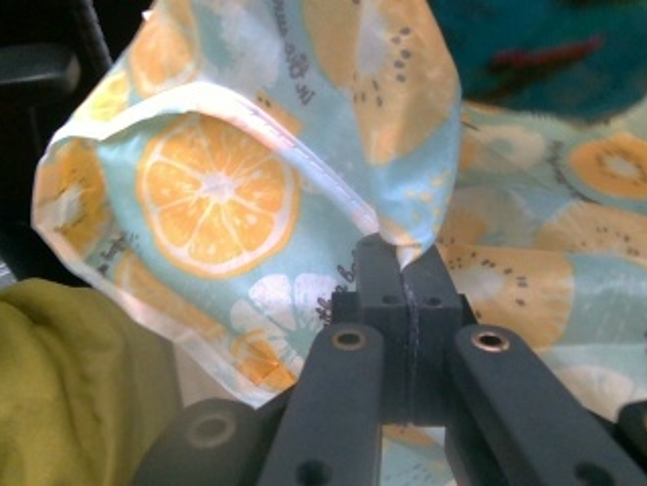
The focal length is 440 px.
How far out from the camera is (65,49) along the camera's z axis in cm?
36.3

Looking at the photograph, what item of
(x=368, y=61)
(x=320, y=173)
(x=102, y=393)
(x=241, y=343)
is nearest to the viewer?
(x=368, y=61)

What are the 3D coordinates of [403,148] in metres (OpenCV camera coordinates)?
(0.018, -0.021, 0.098)

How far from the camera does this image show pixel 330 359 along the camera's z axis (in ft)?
0.228

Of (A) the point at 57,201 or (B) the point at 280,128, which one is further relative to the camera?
(A) the point at 57,201

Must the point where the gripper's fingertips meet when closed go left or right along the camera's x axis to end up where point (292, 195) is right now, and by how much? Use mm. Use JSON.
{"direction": "left", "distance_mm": 26}

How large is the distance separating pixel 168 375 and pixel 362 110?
277 mm

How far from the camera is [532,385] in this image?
0.061 metres

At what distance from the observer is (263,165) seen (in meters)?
0.148

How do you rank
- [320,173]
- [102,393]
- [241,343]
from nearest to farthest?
[320,173], [241,343], [102,393]

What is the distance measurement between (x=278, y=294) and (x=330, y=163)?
0.151 ft

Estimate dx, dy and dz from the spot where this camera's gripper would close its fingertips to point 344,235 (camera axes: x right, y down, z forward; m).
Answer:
(-0.010, -0.009, 0.018)

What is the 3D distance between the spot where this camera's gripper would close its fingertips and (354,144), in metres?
0.034

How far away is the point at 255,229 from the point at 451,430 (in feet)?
0.310

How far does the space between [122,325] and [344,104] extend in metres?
0.282

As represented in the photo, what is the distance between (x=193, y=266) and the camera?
0.537ft

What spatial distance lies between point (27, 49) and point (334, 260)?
35.3 cm

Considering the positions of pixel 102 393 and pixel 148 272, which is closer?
pixel 148 272

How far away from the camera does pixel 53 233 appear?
0.583 ft

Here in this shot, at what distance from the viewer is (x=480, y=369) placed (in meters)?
0.065

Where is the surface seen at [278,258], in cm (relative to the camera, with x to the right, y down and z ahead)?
(-1.5, 0.5, 14.5)

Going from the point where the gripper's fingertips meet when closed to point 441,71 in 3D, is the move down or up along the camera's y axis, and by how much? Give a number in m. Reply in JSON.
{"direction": "up", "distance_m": 0.043}

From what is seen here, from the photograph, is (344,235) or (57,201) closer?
(344,235)

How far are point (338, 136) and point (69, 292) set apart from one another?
32.7 cm

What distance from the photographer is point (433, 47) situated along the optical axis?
90mm

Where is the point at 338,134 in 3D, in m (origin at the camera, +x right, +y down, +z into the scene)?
(0.004, -0.030, 0.120)

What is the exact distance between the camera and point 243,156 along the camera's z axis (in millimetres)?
153
